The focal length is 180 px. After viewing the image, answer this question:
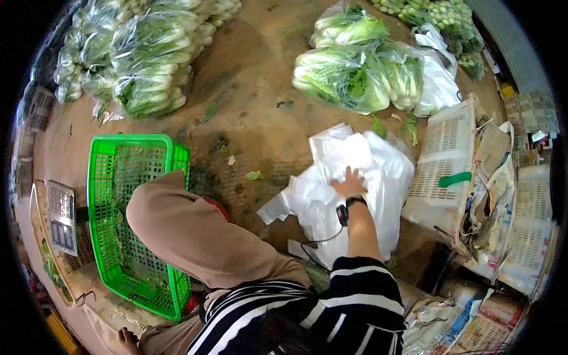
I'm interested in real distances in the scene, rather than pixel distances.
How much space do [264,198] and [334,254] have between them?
1.073 ft

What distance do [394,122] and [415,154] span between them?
20.7 centimetres

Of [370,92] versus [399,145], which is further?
[399,145]

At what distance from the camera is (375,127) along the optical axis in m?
0.700

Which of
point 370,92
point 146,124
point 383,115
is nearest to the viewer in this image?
point 370,92

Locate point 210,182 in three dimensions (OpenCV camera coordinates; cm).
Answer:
(-28.0, 1.6, 62.5)

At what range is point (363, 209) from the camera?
1.509ft

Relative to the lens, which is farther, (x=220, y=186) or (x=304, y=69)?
(x=220, y=186)

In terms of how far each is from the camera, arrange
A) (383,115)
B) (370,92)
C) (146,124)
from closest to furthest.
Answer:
(370,92)
(146,124)
(383,115)

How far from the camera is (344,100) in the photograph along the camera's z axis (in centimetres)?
50.1

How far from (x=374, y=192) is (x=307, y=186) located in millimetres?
272

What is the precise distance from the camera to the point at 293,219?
65.8cm

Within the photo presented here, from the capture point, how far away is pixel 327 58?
1.615ft

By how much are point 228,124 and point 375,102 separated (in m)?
0.531

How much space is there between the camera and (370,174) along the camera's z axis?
65.5cm

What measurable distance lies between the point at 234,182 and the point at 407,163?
0.732m

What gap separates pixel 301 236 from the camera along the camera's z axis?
2.124 feet

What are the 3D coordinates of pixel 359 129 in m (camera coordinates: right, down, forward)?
(0.299, -0.201, 0.686)

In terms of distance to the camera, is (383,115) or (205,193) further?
(383,115)

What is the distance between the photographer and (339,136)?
25.52 inches

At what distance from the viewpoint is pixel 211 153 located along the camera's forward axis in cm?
62.6

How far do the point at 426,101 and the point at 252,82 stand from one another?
867 mm

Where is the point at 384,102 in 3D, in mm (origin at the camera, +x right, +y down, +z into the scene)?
(354, -274, 553)
